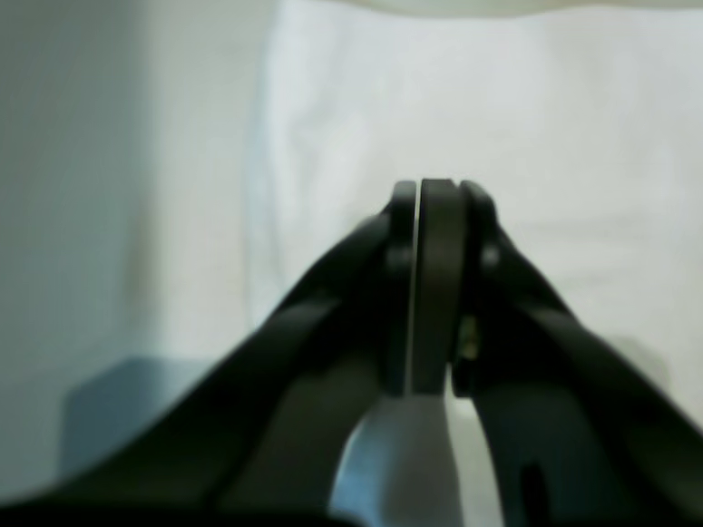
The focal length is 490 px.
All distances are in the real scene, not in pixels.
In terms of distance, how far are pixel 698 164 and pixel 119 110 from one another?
0.175 meters

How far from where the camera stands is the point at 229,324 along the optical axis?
0.140 meters

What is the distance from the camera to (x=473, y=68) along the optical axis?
0.495 ft

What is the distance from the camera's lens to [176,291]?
0.469 feet

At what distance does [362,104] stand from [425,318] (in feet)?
0.267

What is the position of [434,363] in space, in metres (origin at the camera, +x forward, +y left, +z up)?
(0.101, -0.018, -0.021)

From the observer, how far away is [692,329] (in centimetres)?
13.4

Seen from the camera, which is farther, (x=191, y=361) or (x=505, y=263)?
(x=191, y=361)

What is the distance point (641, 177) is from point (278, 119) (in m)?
0.112

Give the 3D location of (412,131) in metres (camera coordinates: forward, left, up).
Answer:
(0.151, -0.019, 0.041)

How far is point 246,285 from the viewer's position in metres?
0.142

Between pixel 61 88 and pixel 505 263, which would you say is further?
pixel 61 88

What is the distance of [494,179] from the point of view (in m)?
0.145

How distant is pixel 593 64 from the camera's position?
147mm

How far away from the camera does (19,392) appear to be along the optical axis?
0.461 ft

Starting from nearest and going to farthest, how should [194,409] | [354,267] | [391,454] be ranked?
[194,409] → [354,267] → [391,454]

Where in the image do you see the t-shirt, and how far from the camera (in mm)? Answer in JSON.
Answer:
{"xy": [665, 153], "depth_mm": 142}

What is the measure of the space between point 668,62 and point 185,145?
0.507 ft
